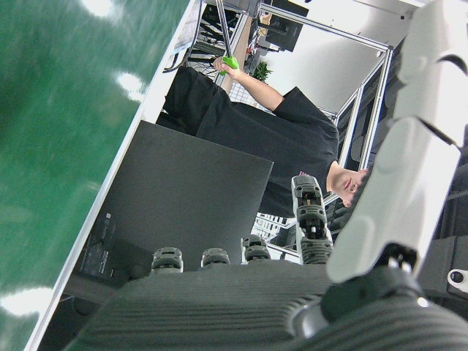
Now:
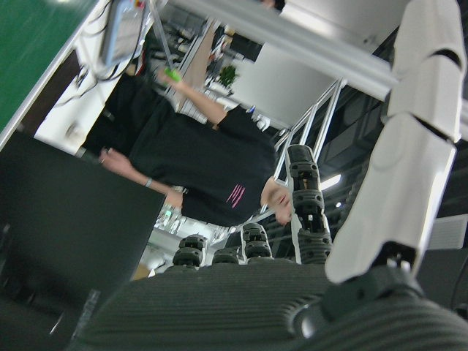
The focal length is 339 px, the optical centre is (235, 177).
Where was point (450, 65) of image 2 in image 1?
moved
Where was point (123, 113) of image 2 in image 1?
[181, 106]
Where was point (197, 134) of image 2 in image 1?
[256, 121]
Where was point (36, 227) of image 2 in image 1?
[139, 208]
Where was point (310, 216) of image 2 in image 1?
moved
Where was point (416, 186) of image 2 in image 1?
moved
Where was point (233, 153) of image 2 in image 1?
[294, 137]
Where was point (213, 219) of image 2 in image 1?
[278, 208]
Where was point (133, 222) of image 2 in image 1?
[241, 195]
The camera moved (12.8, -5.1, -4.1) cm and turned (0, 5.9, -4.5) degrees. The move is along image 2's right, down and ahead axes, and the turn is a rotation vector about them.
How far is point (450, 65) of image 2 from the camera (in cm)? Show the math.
In image 1: it moved, so can't triangulate
Depth ≈ 10.1 cm
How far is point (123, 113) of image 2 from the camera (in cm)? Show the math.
In image 1: (181, 106)
Lens distortion: small
With the camera's turn undone = (181, 106) rotated by (0, -5.9, 4.5) degrees = (150, 99)
Disparity in x = 150 - 123 = 27 px
Pixels from centre = 150 - 235 = -85 px
Depth = (focal length × move right - pixels from centre × move ahead) / disparity = (339 × 12.8 - (-85) × (-4.1)) / 27 = (4339.2 - 348.5) / 27 = 3990.7 / 27 = 147.8 cm
